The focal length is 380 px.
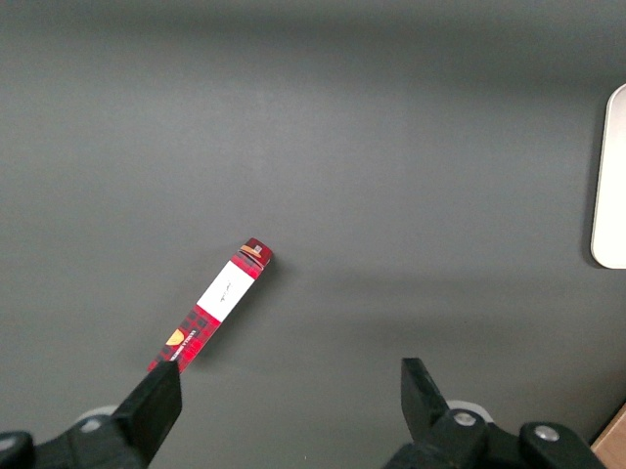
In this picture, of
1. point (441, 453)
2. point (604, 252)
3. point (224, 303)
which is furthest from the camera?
point (604, 252)

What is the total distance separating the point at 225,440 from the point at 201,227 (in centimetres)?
34.3

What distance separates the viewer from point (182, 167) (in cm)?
53.7

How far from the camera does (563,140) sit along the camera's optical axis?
0.535 meters

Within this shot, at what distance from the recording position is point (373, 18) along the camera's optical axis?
510mm

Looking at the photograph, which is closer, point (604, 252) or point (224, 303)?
point (224, 303)

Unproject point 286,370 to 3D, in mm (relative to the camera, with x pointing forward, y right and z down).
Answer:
(581, -45, 201)

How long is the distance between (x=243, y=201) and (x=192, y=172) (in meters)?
0.083

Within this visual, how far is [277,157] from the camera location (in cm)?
53.6

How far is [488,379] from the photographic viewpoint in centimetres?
58.7

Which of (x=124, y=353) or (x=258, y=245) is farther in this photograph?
(x=124, y=353)

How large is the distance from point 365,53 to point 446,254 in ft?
1.003

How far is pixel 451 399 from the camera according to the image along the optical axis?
2.111 ft

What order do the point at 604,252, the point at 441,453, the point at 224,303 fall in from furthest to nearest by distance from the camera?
the point at 604,252 → the point at 224,303 → the point at 441,453

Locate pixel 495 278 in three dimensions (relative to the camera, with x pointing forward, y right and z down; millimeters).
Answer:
(562, 267, 58)

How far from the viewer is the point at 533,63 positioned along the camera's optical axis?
0.518m

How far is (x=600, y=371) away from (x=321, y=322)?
43.9 centimetres

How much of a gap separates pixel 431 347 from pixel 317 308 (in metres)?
0.188

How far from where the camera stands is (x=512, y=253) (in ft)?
1.825

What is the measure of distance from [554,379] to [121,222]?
69.6 cm

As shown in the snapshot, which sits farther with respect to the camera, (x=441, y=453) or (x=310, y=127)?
(x=310, y=127)

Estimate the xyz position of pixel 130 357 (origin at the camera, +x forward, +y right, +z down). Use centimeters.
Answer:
(57.7, -28.3, 18.0)

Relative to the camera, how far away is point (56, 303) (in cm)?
56.2
